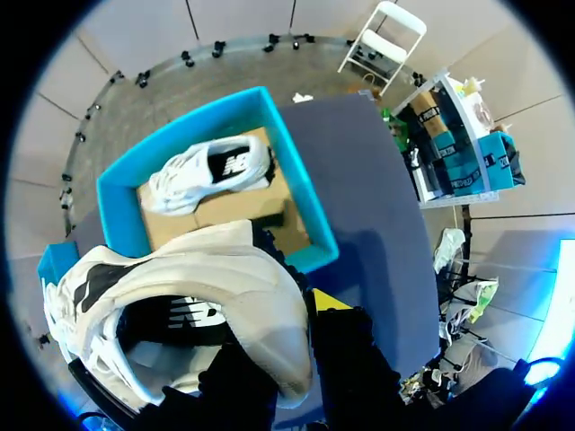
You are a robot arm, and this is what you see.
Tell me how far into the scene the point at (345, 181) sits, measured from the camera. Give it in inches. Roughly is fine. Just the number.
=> 16
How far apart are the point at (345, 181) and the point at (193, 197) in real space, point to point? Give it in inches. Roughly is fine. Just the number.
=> 12
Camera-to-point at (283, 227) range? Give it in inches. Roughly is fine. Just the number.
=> 15
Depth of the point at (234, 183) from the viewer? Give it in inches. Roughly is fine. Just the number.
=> 11
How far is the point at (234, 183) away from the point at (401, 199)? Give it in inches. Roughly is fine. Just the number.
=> 15
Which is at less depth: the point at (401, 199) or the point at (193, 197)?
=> point at (193, 197)
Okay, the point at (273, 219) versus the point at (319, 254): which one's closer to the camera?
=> point at (319, 254)
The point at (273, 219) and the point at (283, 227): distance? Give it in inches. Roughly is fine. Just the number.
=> 1
